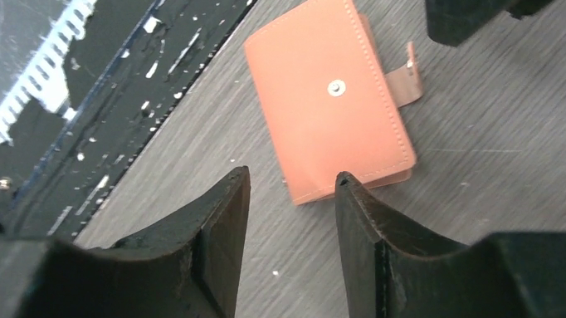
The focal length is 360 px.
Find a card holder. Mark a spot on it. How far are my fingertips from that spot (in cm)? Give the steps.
Where the fingertips would meet: pixel (290, 179), depth ~ 14.9 cm
Card holder: pixel (329, 98), depth ~ 19.2 cm
Ahead = object depth - fingertip depth = 19.2 - 14.9 = 4.3 cm
Right of the fingertips ~ 2.0 cm
Down from the fingertips ~ -3.8 cm
Straight-line distance = sqrt(ahead**2 + right**2 + down**2) = sqrt(4.3**2 + 2.0**2 + (-3.8)**2) = 6.1 cm
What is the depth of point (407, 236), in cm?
8.0
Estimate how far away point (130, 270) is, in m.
0.04
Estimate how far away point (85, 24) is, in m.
0.27
